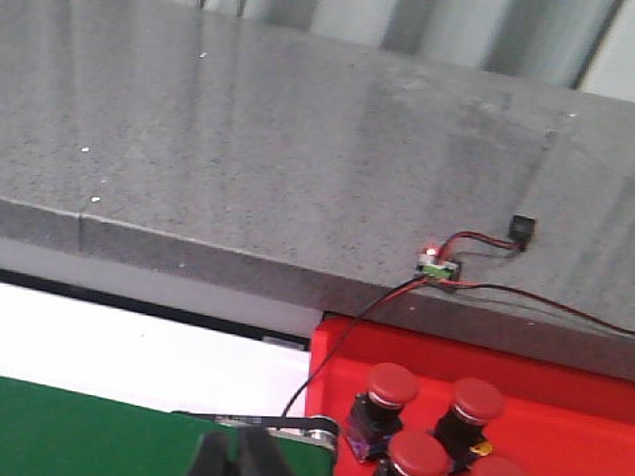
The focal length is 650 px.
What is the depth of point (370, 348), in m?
0.575
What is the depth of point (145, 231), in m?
0.537
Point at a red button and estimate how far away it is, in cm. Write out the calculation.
Position in the image: (394, 385)
Opposite edges: (369, 385), (418, 385)
Apparent span = 418 - 369 = 49 px
Real span ~ 3.5 cm
Distance = focal length * real span / apparent span = 650 * 3.5 / 49 = 46.4 cm
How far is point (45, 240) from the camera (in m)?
0.557
